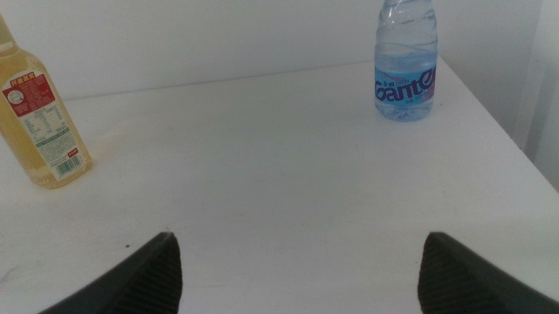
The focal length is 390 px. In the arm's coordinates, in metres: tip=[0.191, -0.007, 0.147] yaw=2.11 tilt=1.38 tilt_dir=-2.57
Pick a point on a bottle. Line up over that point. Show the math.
Bottle: at (406, 30)
Spot straight below the gripper: below the image
Gap right in the image ≈ 0.119 m
Gap up in the image ≈ 0.328 m
Image right, in the arm's axes = (cos(yaw), sin(yaw)) = (cos(2.11), sin(2.11)) = (-0.513, 0.858)
Image up, in the arm's axes = (-sin(yaw), cos(yaw)) = (-0.858, -0.513)
Move = gap right · image right + gap up · image up = 0.119 · (-0.513, 0.858) + 0.328 · (-0.858, -0.513) = (-0.342, -0.066) m
New position = tip + move = (0.191, -0.007) + (-0.342, -0.066) = (-0.151, -0.073) m
Length of the move = √((-0.342)² + (-0.066)²) = 0.348 m
Lined up before moving (within 0.02 m)? 0.348 ≥ 0.02, so no
